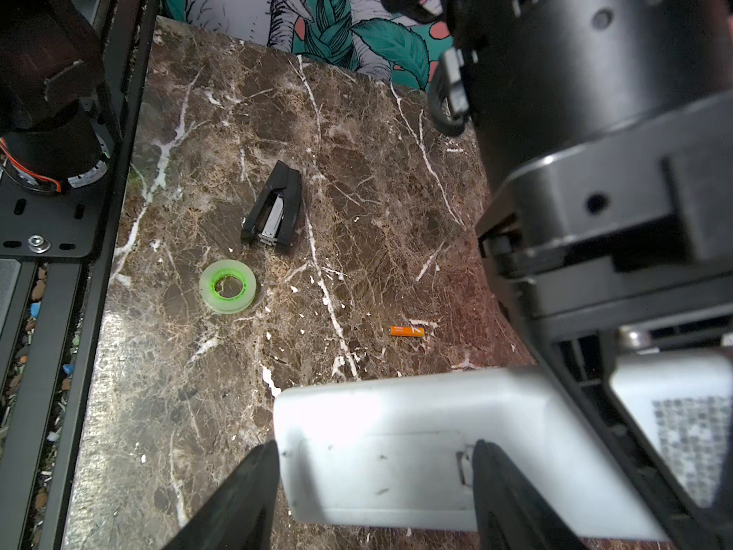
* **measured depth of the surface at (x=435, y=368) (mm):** 359
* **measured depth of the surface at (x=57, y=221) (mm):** 280
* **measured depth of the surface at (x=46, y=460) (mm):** 223
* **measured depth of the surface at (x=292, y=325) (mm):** 322
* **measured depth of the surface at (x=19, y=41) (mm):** 200
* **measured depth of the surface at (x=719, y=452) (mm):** 76
